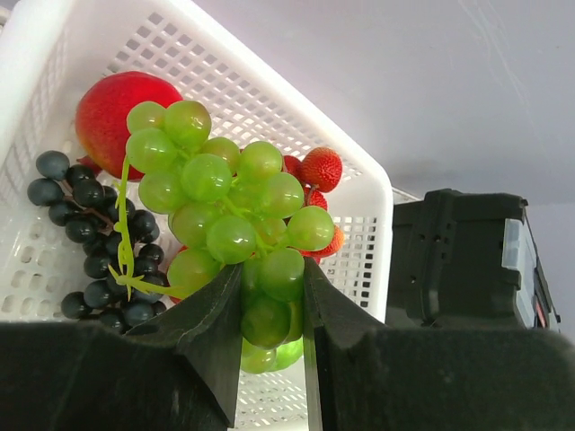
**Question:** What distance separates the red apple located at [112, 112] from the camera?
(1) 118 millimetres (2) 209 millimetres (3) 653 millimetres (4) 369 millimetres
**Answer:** (2) 209 millimetres

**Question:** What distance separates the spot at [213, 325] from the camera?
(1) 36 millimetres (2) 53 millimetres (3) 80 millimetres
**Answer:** (3) 80 millimetres

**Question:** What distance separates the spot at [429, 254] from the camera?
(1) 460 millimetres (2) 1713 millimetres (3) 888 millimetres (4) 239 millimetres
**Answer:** (1) 460 millimetres

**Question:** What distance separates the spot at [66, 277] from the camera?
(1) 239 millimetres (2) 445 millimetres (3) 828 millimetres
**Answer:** (1) 239 millimetres

